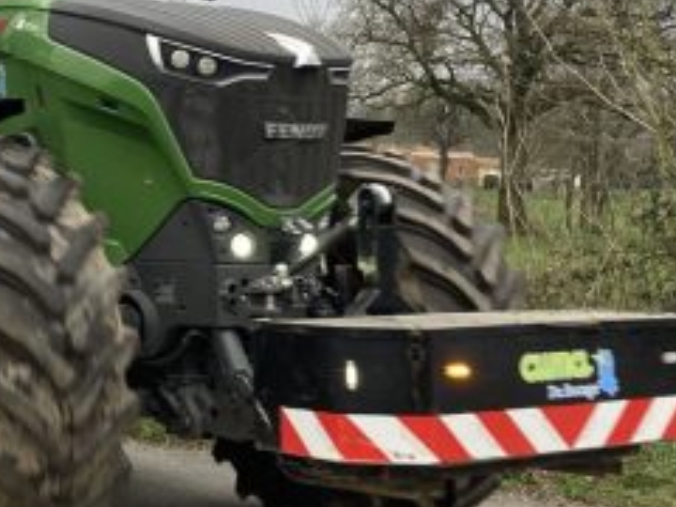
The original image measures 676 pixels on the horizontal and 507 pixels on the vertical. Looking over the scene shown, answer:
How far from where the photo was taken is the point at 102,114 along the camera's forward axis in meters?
4.97

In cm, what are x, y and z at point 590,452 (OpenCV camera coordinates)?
(70, 56, 443)

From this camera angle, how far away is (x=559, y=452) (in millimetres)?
4322

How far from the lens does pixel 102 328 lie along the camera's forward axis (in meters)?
4.24

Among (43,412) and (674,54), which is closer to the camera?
(43,412)

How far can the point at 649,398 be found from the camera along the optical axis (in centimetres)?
457

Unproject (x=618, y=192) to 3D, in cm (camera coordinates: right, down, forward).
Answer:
(188, -42, 1064)

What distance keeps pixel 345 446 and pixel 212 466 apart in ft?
10.4

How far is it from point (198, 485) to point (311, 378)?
2691mm

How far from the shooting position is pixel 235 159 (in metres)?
4.96

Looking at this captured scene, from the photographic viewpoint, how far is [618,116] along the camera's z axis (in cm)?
1185

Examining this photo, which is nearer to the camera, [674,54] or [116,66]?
[116,66]

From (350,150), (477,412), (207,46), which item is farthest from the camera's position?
(350,150)

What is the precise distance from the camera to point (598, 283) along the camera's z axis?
32.3ft

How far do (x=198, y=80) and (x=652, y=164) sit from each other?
6.14 meters

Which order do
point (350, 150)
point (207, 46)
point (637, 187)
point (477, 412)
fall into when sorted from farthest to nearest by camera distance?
point (637, 187), point (350, 150), point (207, 46), point (477, 412)

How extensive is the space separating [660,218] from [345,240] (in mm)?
5050

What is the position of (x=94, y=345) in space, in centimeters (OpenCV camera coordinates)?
(-69, 26, 422)

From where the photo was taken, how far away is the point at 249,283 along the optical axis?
489 centimetres

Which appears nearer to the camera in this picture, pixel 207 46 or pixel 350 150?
pixel 207 46

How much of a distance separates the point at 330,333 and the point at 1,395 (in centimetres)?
96

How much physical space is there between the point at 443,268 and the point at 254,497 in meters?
1.65

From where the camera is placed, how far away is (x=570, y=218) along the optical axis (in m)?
10.9
